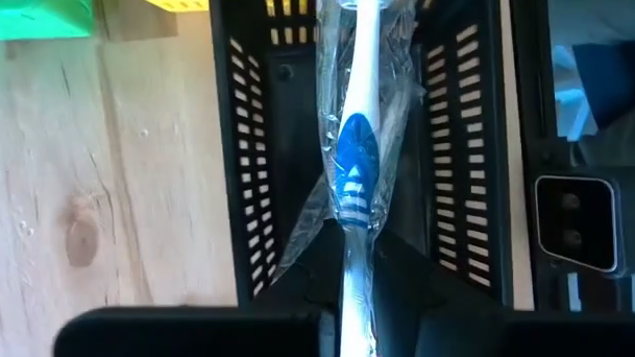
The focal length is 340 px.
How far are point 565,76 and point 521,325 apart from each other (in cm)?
21.1

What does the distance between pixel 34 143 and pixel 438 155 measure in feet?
0.694

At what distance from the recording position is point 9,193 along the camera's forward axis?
0.178 meters

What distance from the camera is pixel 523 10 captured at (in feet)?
0.613

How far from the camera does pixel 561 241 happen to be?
0.546ft

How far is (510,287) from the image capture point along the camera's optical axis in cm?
13.9

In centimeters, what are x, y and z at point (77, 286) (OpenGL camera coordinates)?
(-13.0, -5.8, -18.2)

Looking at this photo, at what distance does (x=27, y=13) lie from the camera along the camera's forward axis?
0.134m

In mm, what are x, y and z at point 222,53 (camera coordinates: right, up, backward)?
(-36, 47, -129)

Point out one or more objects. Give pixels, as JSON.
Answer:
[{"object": "clear-wrapped toothbrush", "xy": [355, 150]}]

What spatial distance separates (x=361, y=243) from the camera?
88 mm

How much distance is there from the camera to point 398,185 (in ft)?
0.611

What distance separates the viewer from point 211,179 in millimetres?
184

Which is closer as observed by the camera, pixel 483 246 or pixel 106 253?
pixel 483 246

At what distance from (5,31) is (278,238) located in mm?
160

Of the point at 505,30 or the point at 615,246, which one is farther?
the point at 505,30

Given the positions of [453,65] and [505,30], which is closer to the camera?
[453,65]

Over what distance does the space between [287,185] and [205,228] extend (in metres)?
0.051
